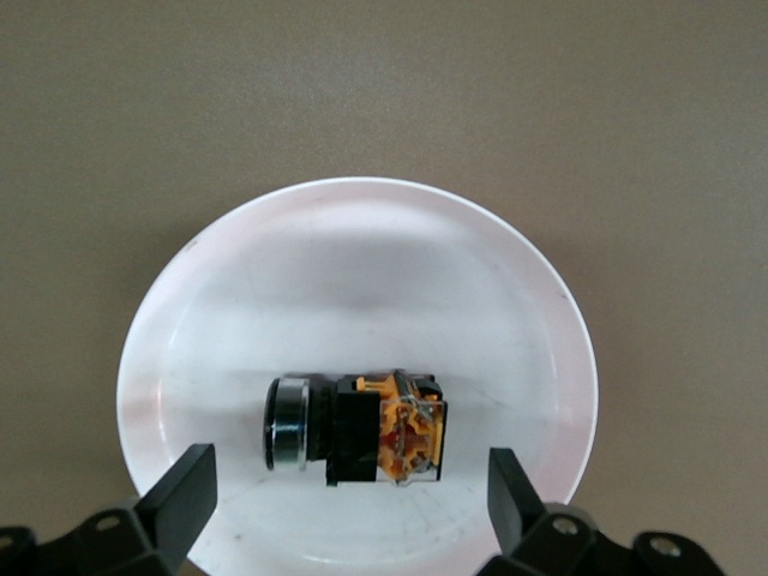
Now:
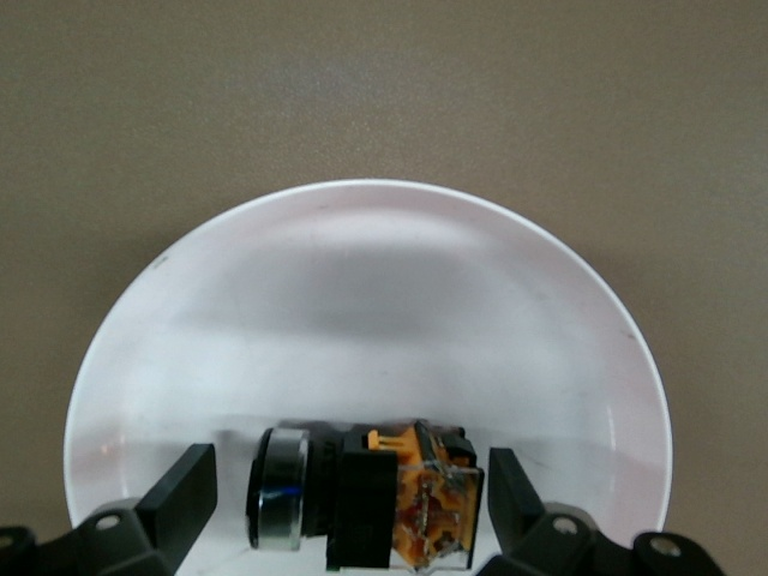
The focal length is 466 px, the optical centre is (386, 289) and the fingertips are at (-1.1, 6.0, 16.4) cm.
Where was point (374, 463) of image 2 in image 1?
[362, 400]
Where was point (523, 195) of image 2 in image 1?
[480, 186]
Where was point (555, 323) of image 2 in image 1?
[508, 290]
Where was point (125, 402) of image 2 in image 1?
[161, 363]
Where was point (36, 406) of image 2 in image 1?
[86, 369]
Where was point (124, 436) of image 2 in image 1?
[160, 390]
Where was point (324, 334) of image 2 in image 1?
[322, 303]
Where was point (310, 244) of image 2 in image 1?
[309, 229]
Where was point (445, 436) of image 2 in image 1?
[419, 380]
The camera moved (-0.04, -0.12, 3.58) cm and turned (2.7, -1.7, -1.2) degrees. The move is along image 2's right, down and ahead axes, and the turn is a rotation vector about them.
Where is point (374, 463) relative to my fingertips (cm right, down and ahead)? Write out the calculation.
Match in image 1: (362, 400)
Lens distortion: small
Without the rotation = (362, 400) rotated by (-2.7, 1.7, 1.2) degrees = (373, 423)
Disparity in y = 423 − 463 = -40 px
Pixels from centre = 423 − 289 = 134 px
Depth = (focal length × move down − pixels from centre × move ahead) ÷ disparity = (466 × (-0.12) − 134 × 3.58) ÷ (-40) = (-55.92 − 479.72) ÷ (-40) = -535.64 ÷ (-40) = 13.4 cm
Right of the camera = (x − centre x) × depth ÷ focal length = (374 − 386) × 13.4 ÷ 466 = -0.3 cm
Down from the camera = (y − centre y) × depth ÷ focal length = (463 − 289) × 13.4 ÷ 466 = 5.0 cm
From the fingertips = (right, down, depth) − fingertips = (-0.3, 5.0, 13.4) − (-1.1, 6.0, 16.4) = (0.8, -1.0, -3.0) cm
Would closing now pinch that exact spot? maybe
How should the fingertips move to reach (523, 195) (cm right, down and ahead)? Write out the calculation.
Match in image 1: (480, 186)
Lens distortion: small
Without the rotation = (480, 186) rotated by (-2.7, 1.7, 1.2) degrees = (495, 210)
Disparity in x = 495 − 523 = -28 px
Pixels from centre = 495 − 386 = 109 px
Depth = (focal length × move right − pixels from centre × move ahead) ÷ disparity = (466 × (-0.04) − 109 × 3.58) ÷ (-28) = (-18.64 − 390.22) ÷ (-28) = -408.86 ÷ (-28) = 14.6 cm
Right of the camera = (x − centre x) × depth ÷ focal length = (523 − 386) × 14.6 ÷ 466 = 4.3 cm
Down from the camera = (y − centre y) × depth ÷ focal length = (195 − 289) × 14.6 ÷ 466 = -2.9 cm
From the fingertips = (right, down, depth) − fingertips = (4.3, -2.9, 14.6) − (-1.1, 6.0, 16.4) = (5.4, -8.9, -1.8) cm
Would closing now pinch that exact spot? no
